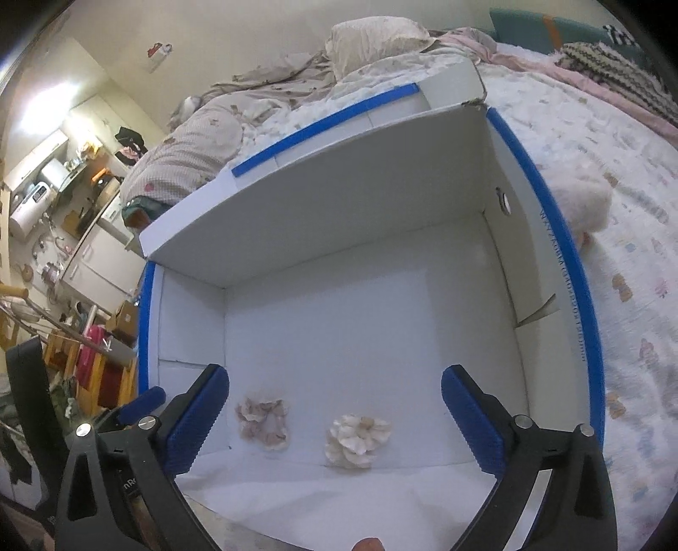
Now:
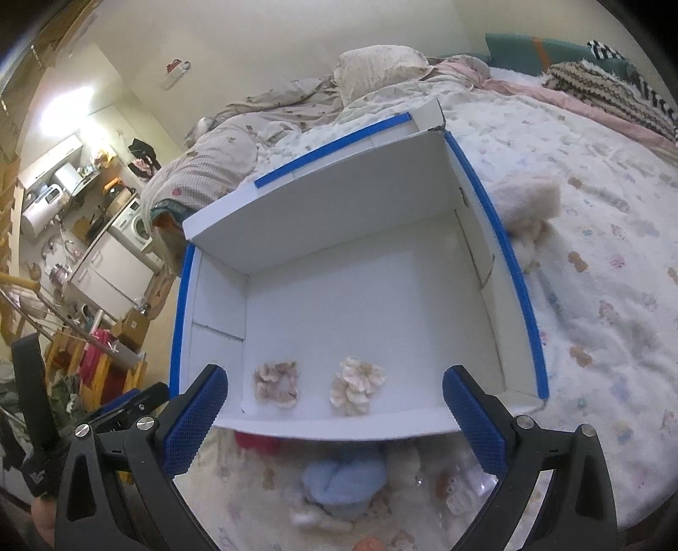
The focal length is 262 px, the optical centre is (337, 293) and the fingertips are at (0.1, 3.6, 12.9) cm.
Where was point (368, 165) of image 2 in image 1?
[370, 149]
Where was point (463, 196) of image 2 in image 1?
[499, 193]
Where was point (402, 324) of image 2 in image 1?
[413, 366]
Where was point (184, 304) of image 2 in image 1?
[147, 337]
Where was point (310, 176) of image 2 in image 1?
[298, 164]
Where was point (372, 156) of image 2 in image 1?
[374, 138]
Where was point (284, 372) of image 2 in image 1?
[270, 410]
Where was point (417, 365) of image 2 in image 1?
[430, 419]
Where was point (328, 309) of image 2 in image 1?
[320, 339]
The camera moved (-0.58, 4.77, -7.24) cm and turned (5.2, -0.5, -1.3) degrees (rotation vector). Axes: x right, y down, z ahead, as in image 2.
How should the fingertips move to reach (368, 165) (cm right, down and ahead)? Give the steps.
In image 1: (370, 149)
Lens distortion: too large to triangulate
Estimated depth ≈ 22.9 cm
Right of the camera ≈ 3.1 cm
Down from the camera ≈ -12.4 cm
Offset = (right, down, depth) − fingertips = (3.1, -12.4, 22.9) − (0.1, 3.6, 12.9) = (3.0, -16.0, 10.0) cm
Between the fingers? no
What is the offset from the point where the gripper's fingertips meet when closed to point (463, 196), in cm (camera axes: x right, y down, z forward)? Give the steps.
In image 1: (499, 193)
Lens distortion: too large to triangulate
Estimated depth ≈ 24.1 cm
Right of the camera ≈ 13.4 cm
Down from the camera ≈ -10.4 cm
Offset = (right, down, depth) − fingertips = (13.4, -10.4, 24.1) − (0.1, 3.6, 12.9) = (13.3, -14.0, 11.2) cm
Between the fingers? no
